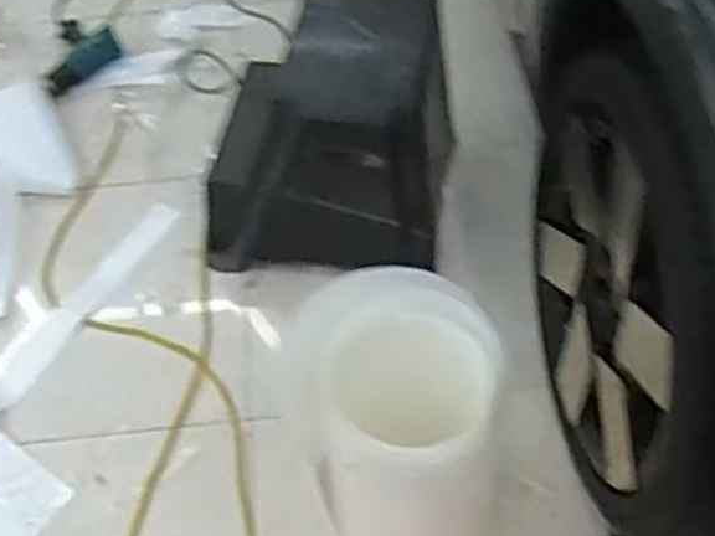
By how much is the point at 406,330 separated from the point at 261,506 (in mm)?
445

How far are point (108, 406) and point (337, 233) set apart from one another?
49.0 cm

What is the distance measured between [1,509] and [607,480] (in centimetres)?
92.7

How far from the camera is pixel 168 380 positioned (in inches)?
60.78

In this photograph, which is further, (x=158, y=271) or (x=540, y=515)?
(x=158, y=271)

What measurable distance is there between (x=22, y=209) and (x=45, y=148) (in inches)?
5.09

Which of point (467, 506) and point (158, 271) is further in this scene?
point (158, 271)

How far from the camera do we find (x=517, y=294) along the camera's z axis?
1684 millimetres

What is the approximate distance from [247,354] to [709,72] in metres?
0.977

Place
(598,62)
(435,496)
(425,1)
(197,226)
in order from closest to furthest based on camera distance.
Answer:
(598,62)
(435,496)
(425,1)
(197,226)

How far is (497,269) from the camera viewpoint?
5.732 ft

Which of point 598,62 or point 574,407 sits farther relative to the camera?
point 574,407

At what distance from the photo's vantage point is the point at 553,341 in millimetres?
1474

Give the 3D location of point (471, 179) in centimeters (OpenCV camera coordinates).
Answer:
(23.2, -18.1, 183.8)

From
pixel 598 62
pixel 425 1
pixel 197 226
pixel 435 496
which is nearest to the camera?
pixel 598 62

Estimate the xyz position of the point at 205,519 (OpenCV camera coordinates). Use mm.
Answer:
(-237, 392, 1387)

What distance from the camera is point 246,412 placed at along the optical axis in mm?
1518

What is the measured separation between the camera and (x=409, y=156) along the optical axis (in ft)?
4.775

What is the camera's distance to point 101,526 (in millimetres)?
1373

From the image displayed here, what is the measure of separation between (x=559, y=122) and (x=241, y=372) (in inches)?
26.67

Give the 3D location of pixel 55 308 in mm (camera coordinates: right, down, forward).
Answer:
(-545, 73, 1615)

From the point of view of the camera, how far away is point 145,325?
1600 millimetres

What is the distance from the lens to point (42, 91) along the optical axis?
74.32 inches
